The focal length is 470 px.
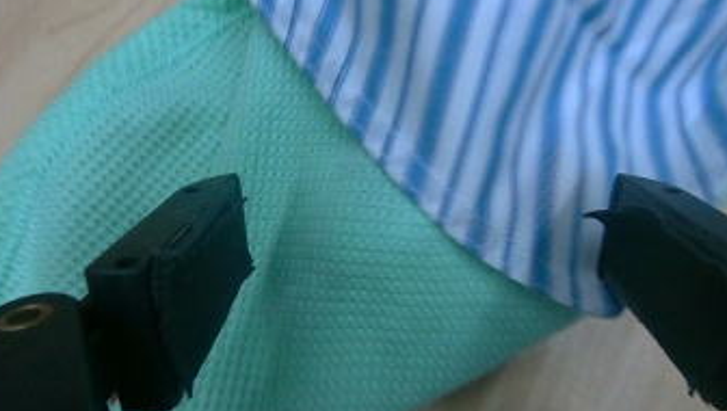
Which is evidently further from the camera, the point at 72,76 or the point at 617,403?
the point at 72,76

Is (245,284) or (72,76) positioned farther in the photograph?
(72,76)

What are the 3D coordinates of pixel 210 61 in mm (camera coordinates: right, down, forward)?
(-40, -38, 126)

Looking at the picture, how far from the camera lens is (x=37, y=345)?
2.48 inches

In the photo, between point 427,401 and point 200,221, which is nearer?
point 200,221

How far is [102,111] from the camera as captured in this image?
0.120 m

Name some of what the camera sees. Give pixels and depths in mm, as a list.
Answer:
- striped cloth [539,89]: 119 mm
- green cloth [366,360]: 103 mm

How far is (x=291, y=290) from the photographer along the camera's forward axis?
10.9 cm

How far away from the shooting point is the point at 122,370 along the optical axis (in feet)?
0.234

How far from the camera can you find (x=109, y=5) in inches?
5.63

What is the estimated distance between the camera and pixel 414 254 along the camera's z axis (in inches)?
4.22

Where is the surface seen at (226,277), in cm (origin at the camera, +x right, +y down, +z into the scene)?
(-2.6, 1.4, 9.2)

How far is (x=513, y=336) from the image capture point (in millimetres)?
107

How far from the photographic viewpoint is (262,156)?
11.7 centimetres

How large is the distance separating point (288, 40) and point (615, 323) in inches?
4.43

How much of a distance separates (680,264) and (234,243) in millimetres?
81

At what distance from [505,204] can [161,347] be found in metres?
0.080

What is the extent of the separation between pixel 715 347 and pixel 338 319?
7.0cm
